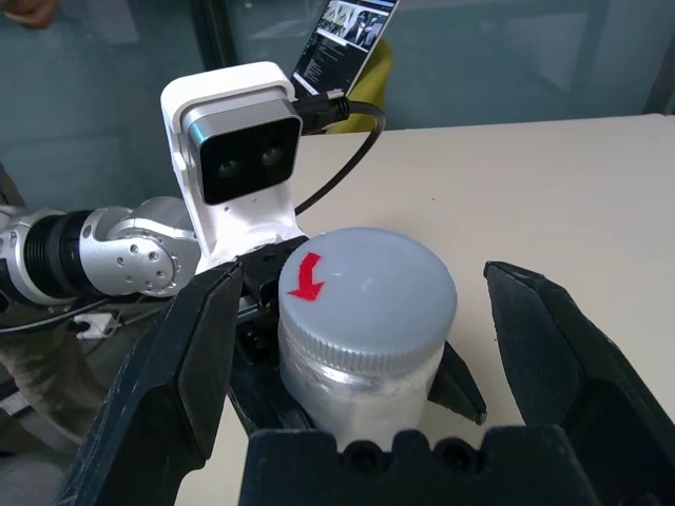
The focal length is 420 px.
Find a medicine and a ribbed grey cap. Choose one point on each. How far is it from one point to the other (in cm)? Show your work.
Medicine: at (369, 297), depth ~ 11.6 cm
Ribbed grey cap: at (378, 316), depth ~ 11.1 cm
Gap in the image plane ~ 0.5 cm
Depth gap = 11.6 - 11.1 = 0.5 cm
Distance = sqrt(gap in the image plane**2 + depth gap**2) = sqrt(0.5**2 + 0.5**2) = 0.7 cm
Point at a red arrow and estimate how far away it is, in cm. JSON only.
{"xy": [308, 290], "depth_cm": 11.7}
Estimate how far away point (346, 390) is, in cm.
11.5
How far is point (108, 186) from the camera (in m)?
1.09
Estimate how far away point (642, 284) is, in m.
0.33
